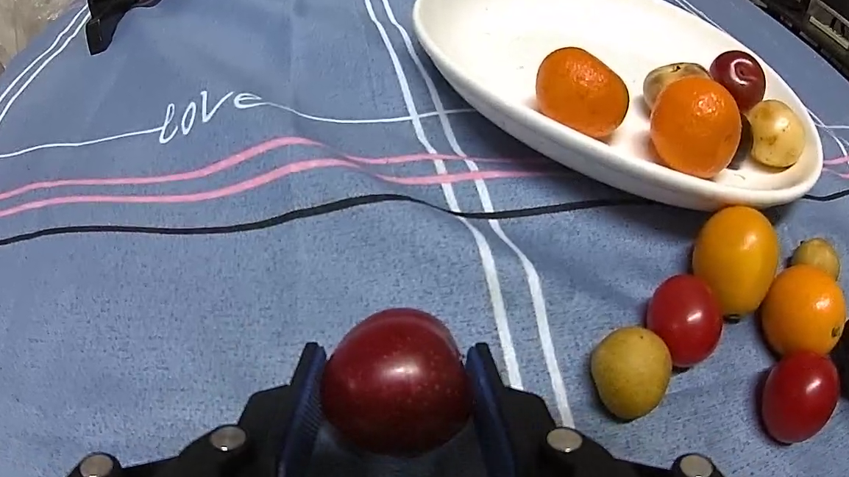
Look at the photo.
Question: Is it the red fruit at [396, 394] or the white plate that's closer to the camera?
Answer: red fruit

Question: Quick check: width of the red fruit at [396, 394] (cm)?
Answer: 3.5

